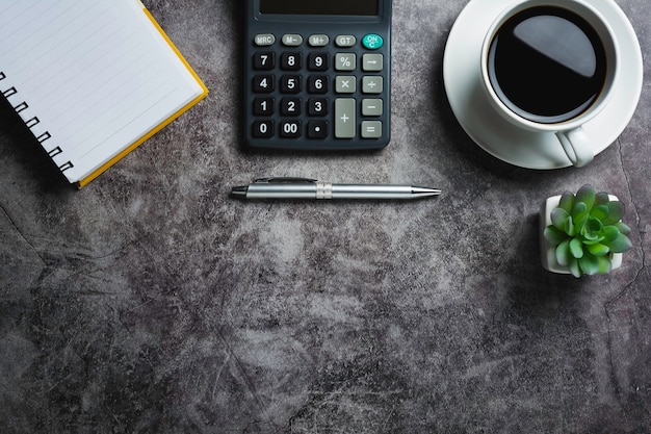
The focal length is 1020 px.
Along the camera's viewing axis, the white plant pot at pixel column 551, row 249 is 657 millimeters out.
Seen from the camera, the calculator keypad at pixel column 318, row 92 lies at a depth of 665 millimeters.
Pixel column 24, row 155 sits 683 millimeters from the camera.
